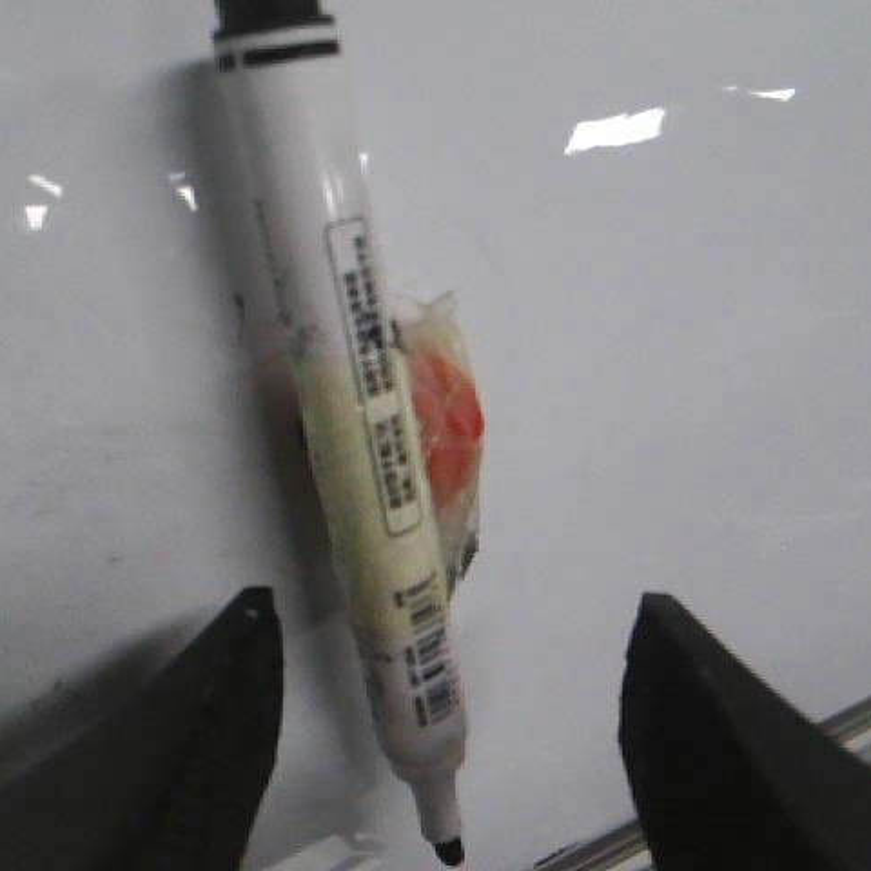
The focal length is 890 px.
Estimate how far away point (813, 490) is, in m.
0.20
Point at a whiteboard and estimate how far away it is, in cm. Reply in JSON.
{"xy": [728, 234], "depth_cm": 17.1}
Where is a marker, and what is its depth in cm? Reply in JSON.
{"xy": [276, 46], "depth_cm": 10.4}
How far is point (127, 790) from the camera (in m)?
0.07
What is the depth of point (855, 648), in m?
0.23
